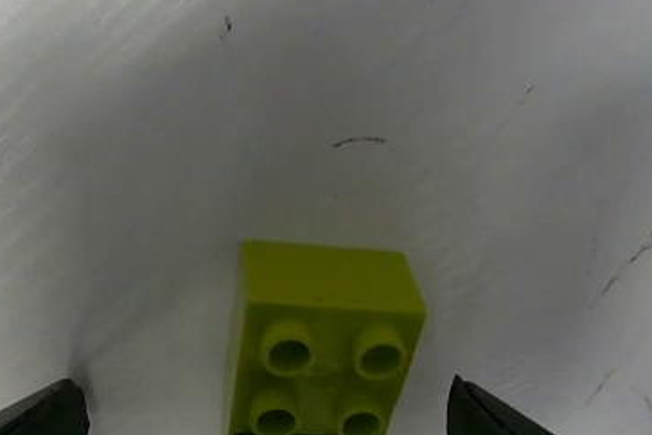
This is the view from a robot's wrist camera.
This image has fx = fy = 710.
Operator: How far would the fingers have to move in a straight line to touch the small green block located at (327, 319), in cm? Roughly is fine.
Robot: I'd put it at 4 centimetres.
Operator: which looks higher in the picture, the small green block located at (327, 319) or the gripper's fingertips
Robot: The small green block located at (327, 319) is higher in the picture.
